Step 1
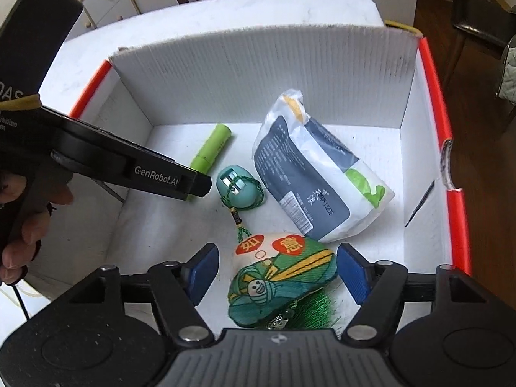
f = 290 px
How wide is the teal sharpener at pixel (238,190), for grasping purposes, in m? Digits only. 0.034
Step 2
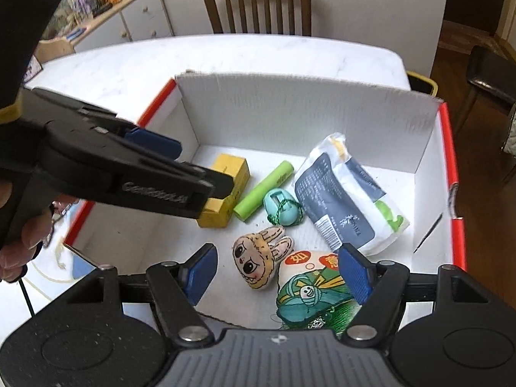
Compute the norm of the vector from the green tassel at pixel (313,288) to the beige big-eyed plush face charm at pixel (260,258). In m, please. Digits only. 0.057
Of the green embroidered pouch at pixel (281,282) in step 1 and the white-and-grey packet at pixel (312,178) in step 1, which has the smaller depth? green embroidered pouch
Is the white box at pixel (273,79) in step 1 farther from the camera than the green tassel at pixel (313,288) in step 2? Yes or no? yes
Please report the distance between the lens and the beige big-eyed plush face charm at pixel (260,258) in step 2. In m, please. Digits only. 0.237
